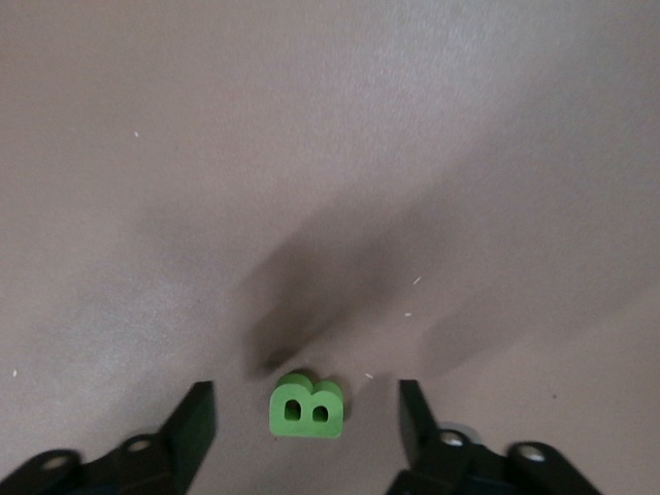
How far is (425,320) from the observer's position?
0.167 metres

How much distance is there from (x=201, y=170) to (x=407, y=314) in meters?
0.102

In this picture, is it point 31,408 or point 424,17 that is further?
point 31,408

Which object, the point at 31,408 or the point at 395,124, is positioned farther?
the point at 31,408

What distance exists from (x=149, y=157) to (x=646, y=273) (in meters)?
0.207

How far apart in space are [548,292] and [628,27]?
104 millimetres

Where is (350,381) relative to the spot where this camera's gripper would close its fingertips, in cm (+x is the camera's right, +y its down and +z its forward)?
(1.9, -0.3, 0.9)

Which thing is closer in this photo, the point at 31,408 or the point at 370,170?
the point at 370,170

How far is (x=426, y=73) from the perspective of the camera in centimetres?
15.0

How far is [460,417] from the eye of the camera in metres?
0.175

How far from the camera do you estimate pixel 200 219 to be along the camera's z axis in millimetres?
161

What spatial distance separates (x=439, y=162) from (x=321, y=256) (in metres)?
0.060

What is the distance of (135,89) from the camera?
0.499 ft

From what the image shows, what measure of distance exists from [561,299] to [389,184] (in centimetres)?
8.7

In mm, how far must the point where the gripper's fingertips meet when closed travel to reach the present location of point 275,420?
19

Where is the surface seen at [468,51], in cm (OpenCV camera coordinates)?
(5.1, -7.4, 14.8)

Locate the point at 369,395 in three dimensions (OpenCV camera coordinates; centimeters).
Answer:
(1.6, 6.4, 17.4)

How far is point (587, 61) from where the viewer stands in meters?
0.149

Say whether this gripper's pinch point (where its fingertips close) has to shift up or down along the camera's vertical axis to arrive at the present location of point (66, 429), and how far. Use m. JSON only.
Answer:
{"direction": "down", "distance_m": 0.022}

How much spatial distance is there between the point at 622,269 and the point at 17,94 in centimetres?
25.1

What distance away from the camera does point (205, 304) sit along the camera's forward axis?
0.549ft

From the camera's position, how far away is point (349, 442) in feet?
0.584

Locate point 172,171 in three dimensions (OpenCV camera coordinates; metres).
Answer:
(-0.063, -0.031, 0.158)

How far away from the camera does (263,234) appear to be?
0.162 meters

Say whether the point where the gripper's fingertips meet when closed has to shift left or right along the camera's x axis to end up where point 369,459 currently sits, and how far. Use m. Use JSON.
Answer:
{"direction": "right", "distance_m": 0.028}
